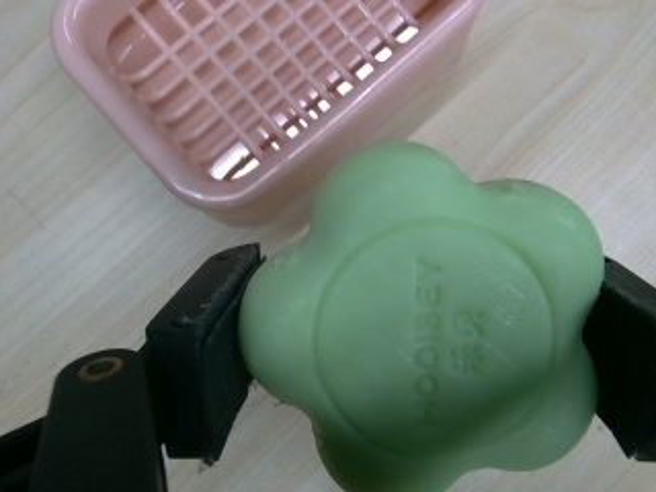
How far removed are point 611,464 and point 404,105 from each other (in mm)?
155

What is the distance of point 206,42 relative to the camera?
153mm

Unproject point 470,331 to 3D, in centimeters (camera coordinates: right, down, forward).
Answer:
(2.3, 1.4, 6.9)

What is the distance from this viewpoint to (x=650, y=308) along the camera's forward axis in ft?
0.219

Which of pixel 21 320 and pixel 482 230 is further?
pixel 21 320

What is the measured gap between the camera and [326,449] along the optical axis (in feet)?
0.259

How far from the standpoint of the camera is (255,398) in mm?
162

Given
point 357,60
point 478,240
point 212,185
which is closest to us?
point 478,240

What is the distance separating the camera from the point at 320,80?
6.11 inches

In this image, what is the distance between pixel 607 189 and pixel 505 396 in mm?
127

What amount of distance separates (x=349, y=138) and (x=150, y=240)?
0.081m

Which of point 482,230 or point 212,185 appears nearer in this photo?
point 482,230

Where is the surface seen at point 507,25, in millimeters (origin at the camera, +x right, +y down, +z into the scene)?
(68, -84, 163)

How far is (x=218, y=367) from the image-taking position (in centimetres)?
7.5

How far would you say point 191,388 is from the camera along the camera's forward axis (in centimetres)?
7.0

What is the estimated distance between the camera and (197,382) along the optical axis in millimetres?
69

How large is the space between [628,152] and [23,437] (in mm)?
194

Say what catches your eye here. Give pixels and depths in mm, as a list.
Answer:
- pink soap dish (240, 93): 152 mm
- green flower-shaped soap (425, 329): 70 mm
